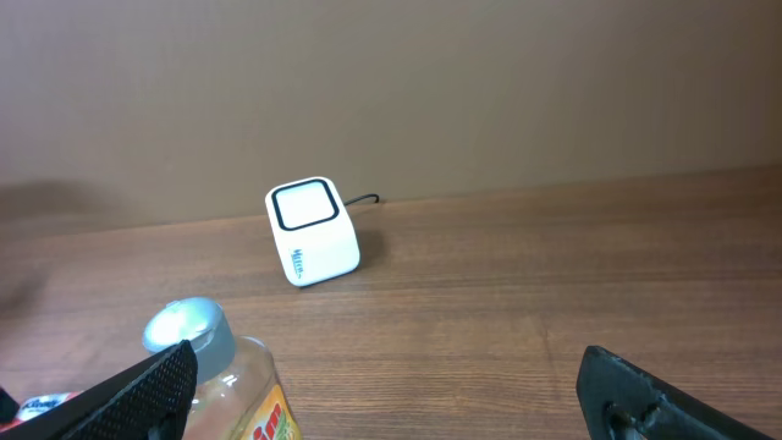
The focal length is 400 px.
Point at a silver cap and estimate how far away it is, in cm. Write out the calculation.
Pixel: (191, 319)
Edge pixels: (159, 312), (232, 358)
Apparent size = √((232 - 159)² + (358 - 312)²) = 86 px
Actual size ≈ 3.6 cm
Distance = focal length × actual size / apparent size = 400 × 3.6 / 86 = 16.7 cm
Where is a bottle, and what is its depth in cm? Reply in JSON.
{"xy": [240, 410], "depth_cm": 16.9}
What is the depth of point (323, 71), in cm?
55.3
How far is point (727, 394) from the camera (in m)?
0.266
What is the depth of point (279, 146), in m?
0.613
